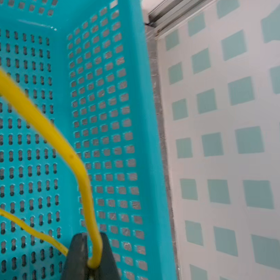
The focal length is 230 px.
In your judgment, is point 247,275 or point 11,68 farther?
point 247,275

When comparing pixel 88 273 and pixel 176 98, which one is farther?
pixel 176 98

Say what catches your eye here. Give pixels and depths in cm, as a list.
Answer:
- teal basket [137, 65]: 19.4 cm

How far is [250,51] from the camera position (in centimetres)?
33.1

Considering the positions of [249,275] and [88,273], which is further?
[249,275]

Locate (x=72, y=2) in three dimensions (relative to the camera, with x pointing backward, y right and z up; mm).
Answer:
(-238, -75, 143)

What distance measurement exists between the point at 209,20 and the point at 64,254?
0.36 meters

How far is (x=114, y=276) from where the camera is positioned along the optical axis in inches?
2.88

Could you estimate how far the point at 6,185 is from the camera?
0.20 metres

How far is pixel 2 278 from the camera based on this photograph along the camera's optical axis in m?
0.19

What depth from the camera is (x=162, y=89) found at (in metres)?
0.45

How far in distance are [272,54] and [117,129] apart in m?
0.22

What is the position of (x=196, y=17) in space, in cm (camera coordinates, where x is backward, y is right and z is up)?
(-39.5, 8.9, 18.8)

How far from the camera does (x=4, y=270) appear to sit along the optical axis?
0.20m

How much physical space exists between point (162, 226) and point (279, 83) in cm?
22.2

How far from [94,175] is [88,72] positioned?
3.97 inches

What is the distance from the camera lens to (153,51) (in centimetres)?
37.6

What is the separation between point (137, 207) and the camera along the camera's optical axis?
20.0 centimetres
